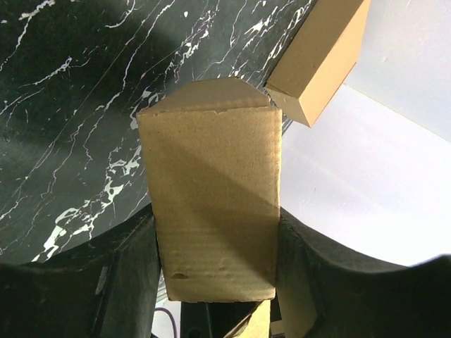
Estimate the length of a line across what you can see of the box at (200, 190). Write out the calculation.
Real size ≈ 5.1 cm
Opposite edges: (149, 190), (278, 190)
Size in the image = 278 - 149 = 129 px
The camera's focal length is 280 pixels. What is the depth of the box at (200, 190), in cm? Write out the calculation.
Depth = focal length × real size / size in the image = 280 × 5.1 / 129 = 11.1 cm
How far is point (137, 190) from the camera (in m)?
0.33
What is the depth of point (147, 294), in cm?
10.5
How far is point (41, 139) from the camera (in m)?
0.19
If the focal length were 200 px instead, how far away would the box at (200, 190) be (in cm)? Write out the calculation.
Depth = focal length × real size / size in the image = 200 × 5.1 / 129 = 7.9 cm
